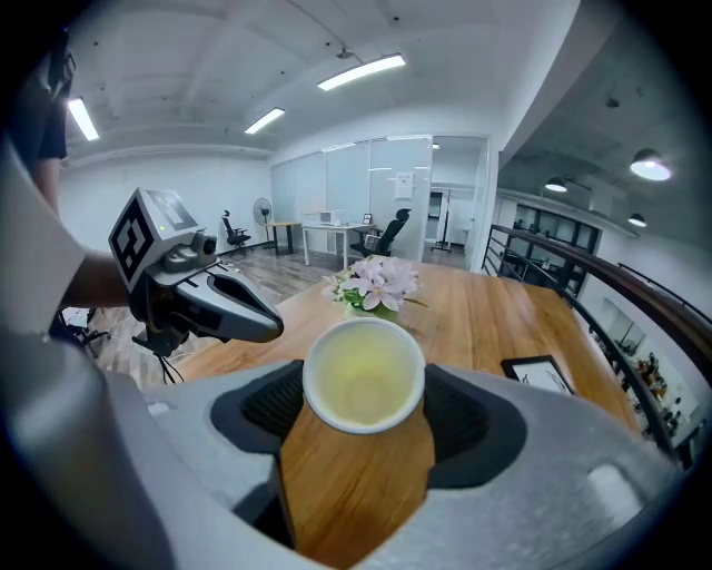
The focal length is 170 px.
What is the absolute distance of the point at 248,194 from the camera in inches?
157.43

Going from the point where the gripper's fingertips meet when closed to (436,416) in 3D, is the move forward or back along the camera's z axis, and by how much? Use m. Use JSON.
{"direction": "back", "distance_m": 0.041}

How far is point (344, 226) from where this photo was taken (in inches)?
106.07

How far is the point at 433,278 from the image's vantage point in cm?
68.1

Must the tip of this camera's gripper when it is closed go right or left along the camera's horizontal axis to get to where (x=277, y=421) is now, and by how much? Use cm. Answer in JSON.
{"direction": "left", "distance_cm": 3.0}

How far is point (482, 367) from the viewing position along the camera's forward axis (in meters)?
0.27

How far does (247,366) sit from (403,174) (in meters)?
3.35

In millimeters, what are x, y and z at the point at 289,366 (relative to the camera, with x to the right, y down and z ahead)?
(-37, 45, 80)

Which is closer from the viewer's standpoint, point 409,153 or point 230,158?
point 409,153

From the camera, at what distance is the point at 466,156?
3102 mm

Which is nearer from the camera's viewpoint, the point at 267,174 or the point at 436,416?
the point at 436,416

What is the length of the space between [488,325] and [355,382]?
46.8 cm

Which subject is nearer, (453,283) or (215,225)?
(453,283)

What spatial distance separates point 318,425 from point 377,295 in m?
0.22

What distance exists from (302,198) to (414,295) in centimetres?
437.7

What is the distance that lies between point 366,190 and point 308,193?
1615 millimetres

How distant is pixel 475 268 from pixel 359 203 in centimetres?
253.7

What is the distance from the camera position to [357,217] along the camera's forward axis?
340.7 cm

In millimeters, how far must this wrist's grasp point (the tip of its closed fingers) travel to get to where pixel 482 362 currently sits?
340

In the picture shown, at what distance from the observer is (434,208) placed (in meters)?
4.53

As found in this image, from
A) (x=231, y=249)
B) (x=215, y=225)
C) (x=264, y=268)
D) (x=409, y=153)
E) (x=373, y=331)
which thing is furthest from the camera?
(x=231, y=249)

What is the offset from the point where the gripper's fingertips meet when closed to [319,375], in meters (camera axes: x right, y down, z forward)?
(-0.017, 0.004, -0.013)

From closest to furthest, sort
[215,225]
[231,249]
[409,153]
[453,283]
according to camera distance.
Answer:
[453,283], [409,153], [215,225], [231,249]

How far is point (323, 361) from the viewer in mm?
98

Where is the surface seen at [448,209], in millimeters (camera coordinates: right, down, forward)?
(2592, -2080, 4314)

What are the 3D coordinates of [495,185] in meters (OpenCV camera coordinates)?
(2.130, -1.506, 1.983)

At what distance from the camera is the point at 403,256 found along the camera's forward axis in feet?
10.57
